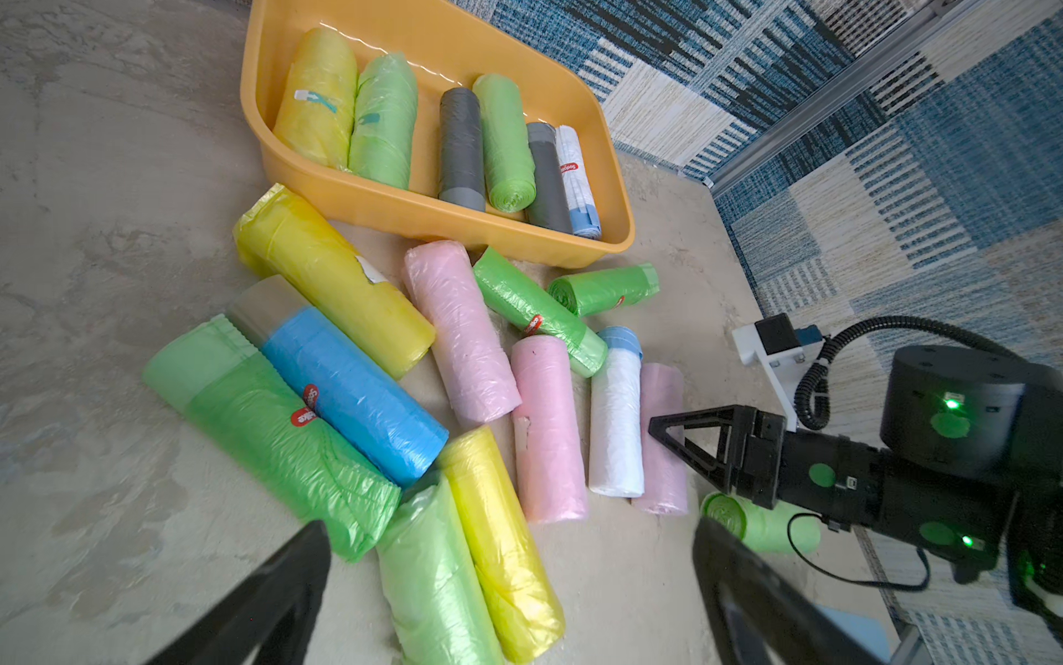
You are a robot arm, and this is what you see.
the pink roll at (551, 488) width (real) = 2 in
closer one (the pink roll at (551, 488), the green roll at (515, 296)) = the pink roll
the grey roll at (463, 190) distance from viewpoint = 13 in
